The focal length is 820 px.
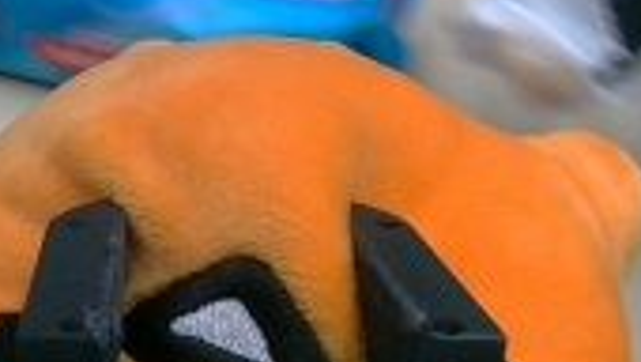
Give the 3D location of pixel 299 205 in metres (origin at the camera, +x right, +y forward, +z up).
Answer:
(-0.003, 0.095, -0.003)

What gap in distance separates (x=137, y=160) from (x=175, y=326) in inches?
0.80

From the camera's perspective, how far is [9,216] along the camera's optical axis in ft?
0.307

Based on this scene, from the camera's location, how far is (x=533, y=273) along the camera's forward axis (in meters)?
0.111

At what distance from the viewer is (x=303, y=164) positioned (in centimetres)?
9.8

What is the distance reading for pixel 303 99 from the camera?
106 millimetres

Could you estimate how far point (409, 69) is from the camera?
0.388 meters

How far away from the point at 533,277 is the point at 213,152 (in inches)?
1.74

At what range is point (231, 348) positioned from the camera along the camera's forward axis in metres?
0.089

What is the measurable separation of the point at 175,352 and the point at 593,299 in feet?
0.192

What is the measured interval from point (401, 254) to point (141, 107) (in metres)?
0.036

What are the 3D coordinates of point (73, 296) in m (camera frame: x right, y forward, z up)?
(-0.023, 0.074, -0.011)

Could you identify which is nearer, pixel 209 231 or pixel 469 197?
pixel 209 231

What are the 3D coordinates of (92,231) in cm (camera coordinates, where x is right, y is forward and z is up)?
(-2.5, 8.7, -0.6)

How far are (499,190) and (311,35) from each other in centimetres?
19.1

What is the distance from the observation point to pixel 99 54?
306 millimetres

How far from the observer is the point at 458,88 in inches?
15.15

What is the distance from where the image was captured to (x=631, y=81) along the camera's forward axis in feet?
0.676
